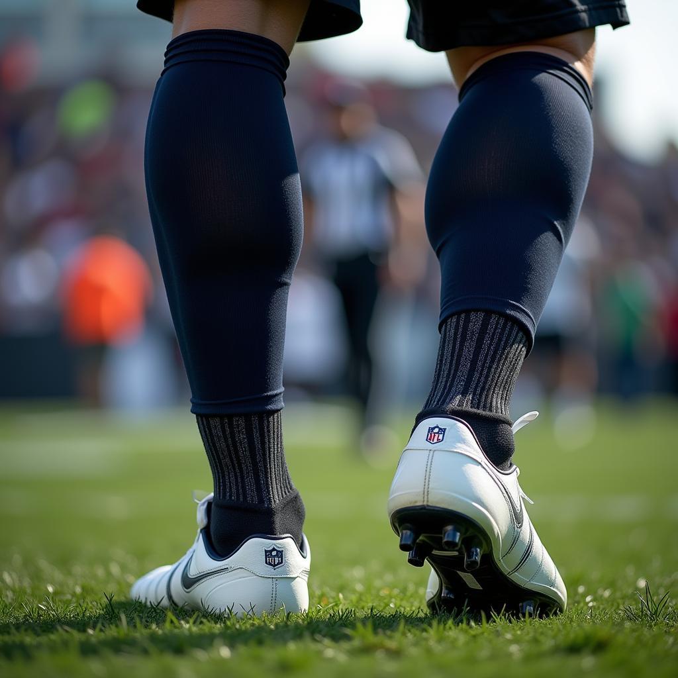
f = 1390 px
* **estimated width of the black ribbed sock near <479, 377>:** 69 mm
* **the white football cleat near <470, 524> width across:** 106 mm
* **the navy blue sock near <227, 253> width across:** 116 mm
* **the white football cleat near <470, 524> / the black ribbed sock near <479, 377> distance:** 129 mm
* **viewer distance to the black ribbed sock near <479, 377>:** 1149 mm
